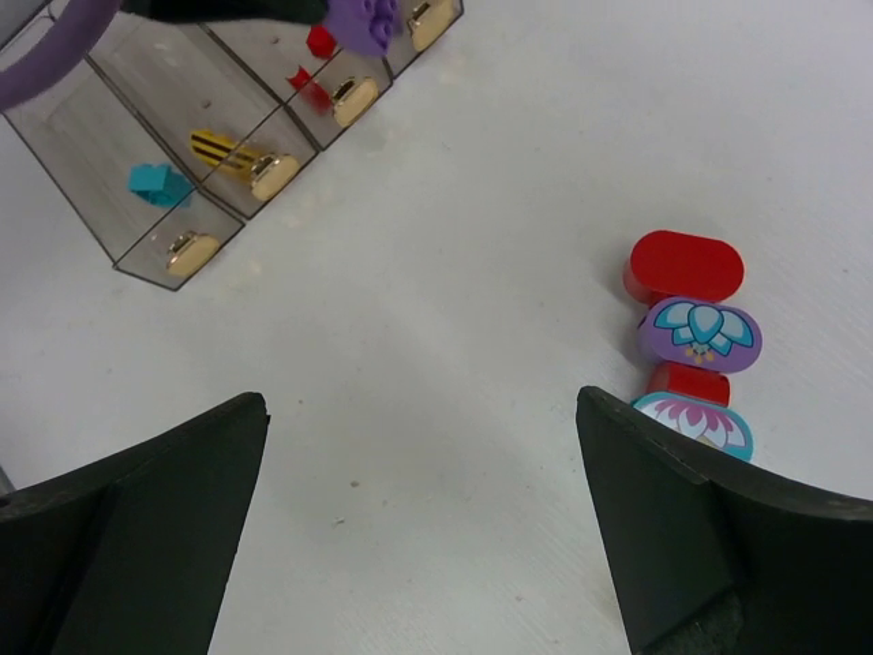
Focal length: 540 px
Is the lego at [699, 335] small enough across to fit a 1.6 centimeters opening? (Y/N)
N.
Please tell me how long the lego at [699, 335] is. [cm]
6.4
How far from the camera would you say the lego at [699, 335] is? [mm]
302
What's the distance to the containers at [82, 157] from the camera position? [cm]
46.1
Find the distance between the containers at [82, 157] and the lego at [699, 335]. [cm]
50.6
